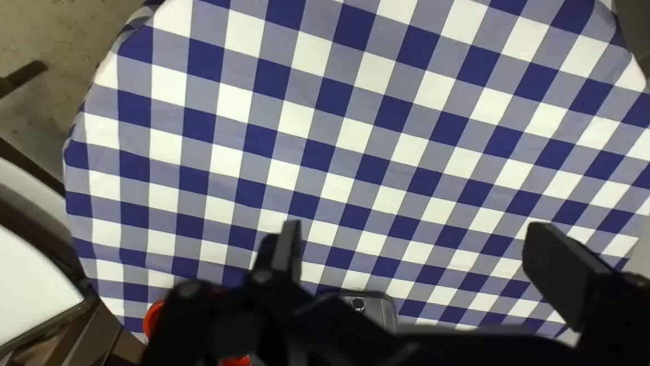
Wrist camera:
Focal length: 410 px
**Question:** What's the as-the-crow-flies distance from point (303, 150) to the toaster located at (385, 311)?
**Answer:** 311 mm

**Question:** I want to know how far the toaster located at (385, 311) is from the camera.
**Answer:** 670 mm

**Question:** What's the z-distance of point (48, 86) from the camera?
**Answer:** 1357 mm

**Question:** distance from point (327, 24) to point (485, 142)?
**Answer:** 263 mm

